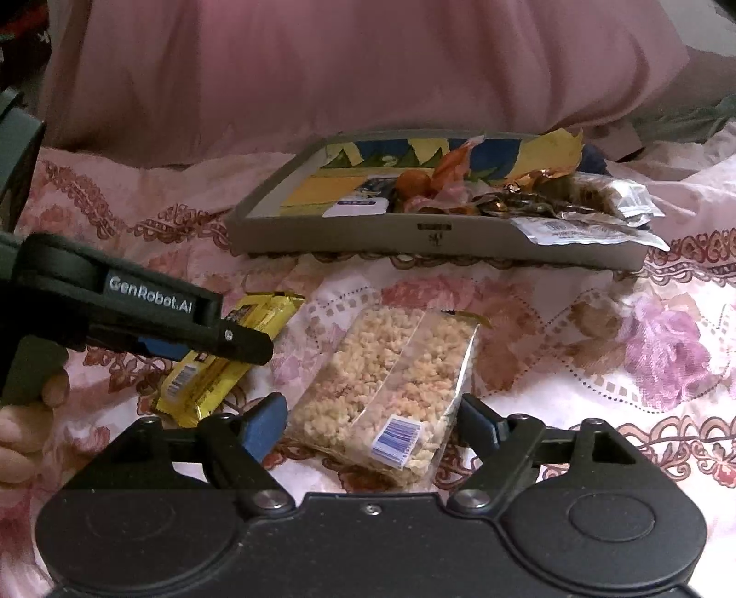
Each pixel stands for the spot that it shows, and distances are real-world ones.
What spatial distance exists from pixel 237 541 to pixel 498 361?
16.8 centimetres

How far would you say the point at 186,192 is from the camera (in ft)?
1.439

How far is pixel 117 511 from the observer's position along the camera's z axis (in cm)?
4.2

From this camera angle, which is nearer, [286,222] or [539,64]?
[286,222]

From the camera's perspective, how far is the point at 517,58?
349 mm

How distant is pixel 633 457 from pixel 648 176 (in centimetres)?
45.7

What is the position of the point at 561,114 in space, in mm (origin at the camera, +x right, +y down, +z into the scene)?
(282, -303, 390)

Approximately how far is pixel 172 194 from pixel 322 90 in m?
0.324

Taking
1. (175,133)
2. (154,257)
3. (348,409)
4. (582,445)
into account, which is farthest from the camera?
(175,133)

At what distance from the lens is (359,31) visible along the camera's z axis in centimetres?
44.4

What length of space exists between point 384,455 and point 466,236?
16.5cm

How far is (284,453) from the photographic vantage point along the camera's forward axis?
153 millimetres

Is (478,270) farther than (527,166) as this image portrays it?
No

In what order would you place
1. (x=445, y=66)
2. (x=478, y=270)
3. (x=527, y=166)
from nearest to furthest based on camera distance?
(x=478, y=270) < (x=527, y=166) < (x=445, y=66)

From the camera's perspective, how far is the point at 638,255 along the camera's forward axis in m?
0.197

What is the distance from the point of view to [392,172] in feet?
1.297

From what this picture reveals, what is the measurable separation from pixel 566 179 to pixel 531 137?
0.665ft

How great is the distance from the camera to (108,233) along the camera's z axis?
38.4cm

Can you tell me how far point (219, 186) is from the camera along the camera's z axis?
0.390m

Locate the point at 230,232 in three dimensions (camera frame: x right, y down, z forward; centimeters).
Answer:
(-13.0, -7.8, 28.8)

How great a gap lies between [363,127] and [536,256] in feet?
1.364

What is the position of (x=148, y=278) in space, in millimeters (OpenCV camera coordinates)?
(-79, -14, 102)

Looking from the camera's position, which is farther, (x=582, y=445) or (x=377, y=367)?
(x=377, y=367)
